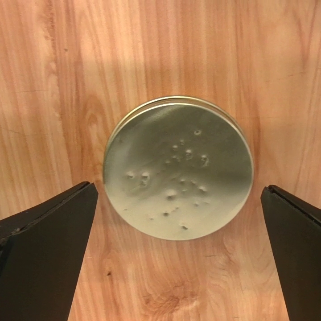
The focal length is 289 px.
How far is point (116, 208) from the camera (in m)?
0.163
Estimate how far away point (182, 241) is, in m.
0.187
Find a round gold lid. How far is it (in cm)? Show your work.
Pixel: (179, 167)
Endpoints: (103, 168), (253, 168)
Apparent size = 253 - 103 = 150 px
Physical size: about 8.1 cm
Depth = focal length * physical size / apparent size = 289 * 8.1 / 150 = 15.6 cm
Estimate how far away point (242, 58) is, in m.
0.147
